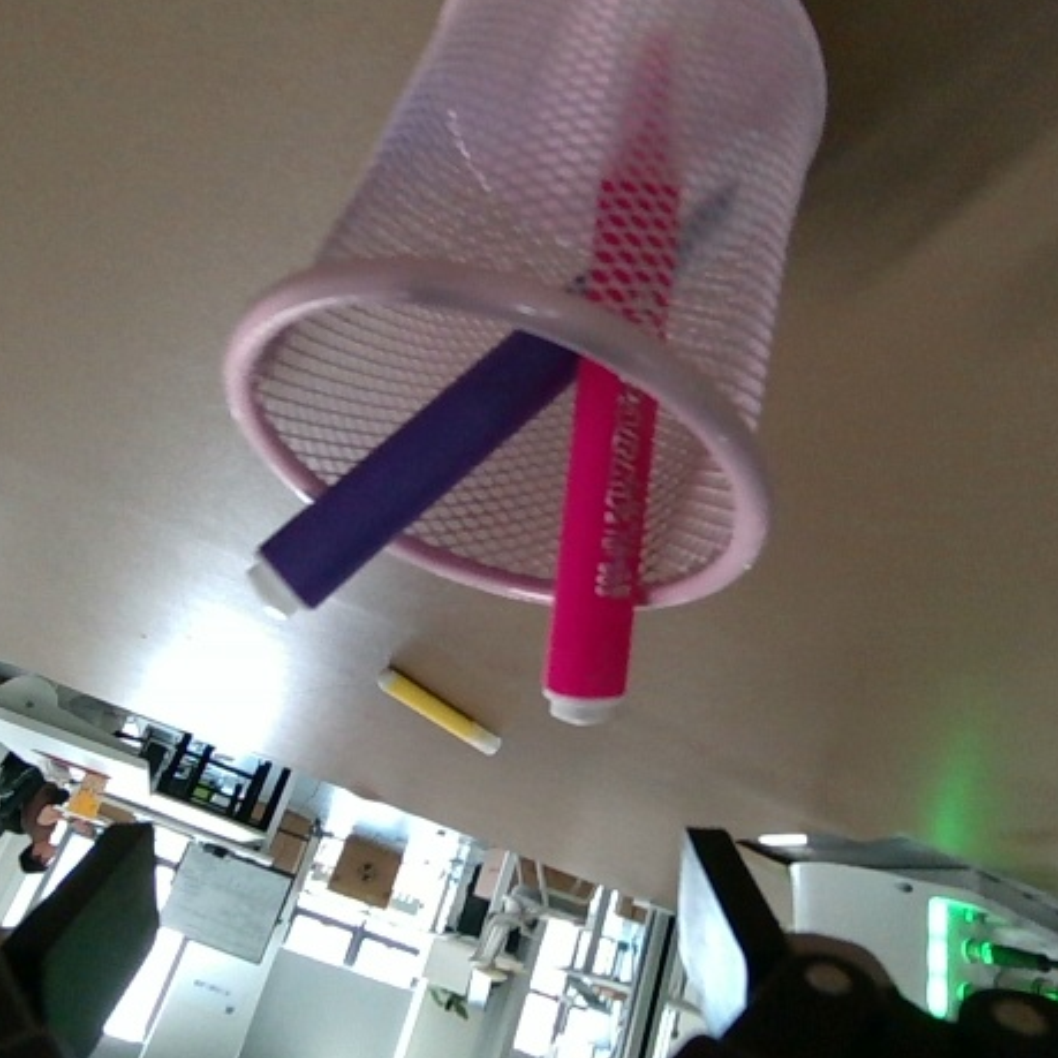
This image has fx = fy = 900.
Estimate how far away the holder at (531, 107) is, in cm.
14.2
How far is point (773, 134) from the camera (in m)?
0.143
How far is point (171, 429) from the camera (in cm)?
40.4
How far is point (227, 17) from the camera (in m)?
0.201
